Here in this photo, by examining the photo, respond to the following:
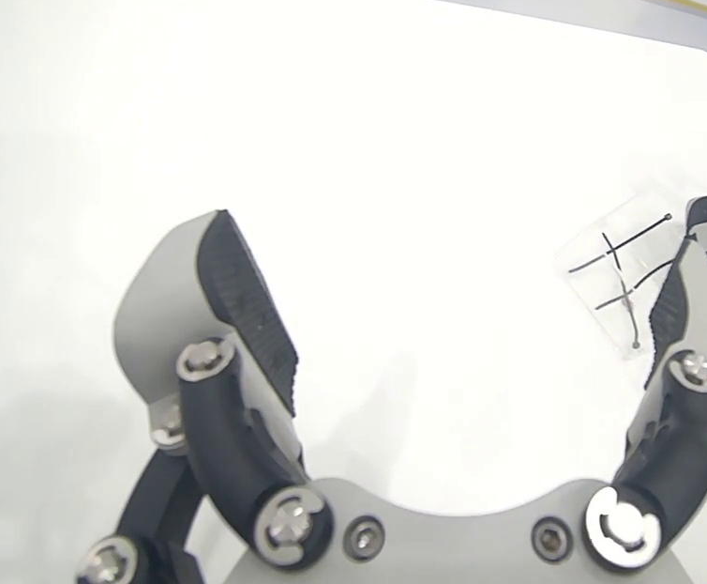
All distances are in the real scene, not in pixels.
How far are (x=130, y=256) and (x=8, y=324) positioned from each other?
0.051 m

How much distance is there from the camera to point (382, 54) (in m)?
0.358

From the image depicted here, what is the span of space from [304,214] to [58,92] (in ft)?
0.479

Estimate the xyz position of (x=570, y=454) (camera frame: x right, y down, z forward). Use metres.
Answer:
(0.121, 0.094, 0.248)

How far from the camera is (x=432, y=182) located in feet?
1.016

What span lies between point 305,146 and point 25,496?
0.210m

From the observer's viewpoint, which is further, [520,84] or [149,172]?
[520,84]

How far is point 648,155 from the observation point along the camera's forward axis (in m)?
0.415

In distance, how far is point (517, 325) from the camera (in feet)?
0.909

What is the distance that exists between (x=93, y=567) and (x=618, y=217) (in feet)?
1.304

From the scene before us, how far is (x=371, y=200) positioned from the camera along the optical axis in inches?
11.34

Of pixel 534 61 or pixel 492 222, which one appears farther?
pixel 534 61

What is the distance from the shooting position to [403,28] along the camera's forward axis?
0.384m

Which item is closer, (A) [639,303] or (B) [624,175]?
(A) [639,303]

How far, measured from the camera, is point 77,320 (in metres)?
0.218

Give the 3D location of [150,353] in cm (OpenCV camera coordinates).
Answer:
(-3.4, 1.0, 8.8)

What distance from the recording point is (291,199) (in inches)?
10.72
